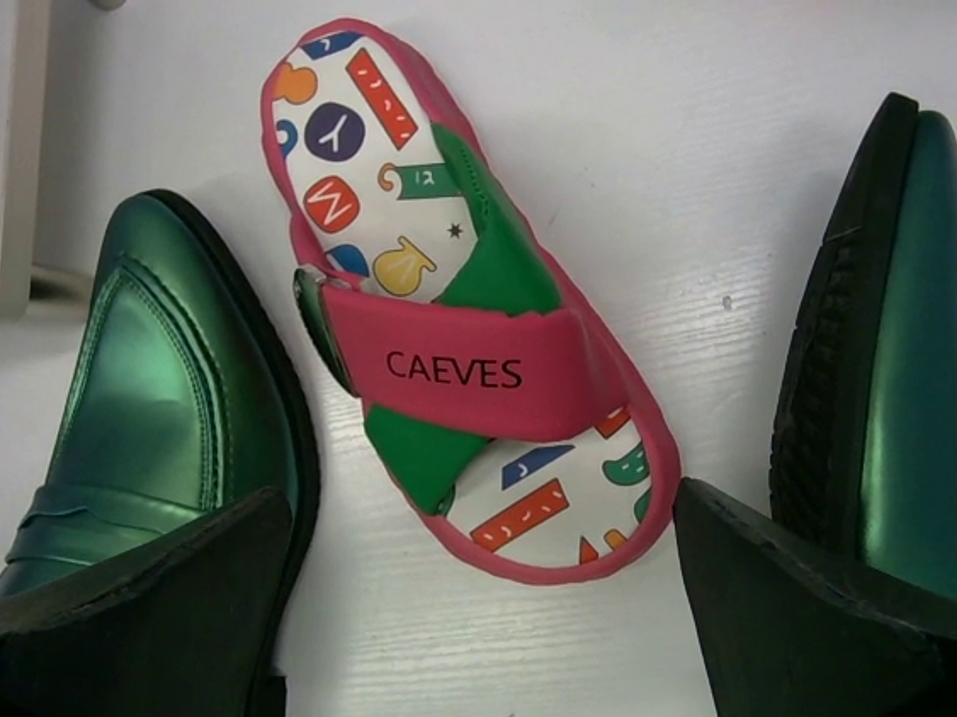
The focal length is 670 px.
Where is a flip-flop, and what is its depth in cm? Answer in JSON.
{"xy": [517, 425], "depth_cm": 21.4}
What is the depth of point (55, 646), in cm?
7.2
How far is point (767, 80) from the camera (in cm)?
27.5
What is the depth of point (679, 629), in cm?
28.3
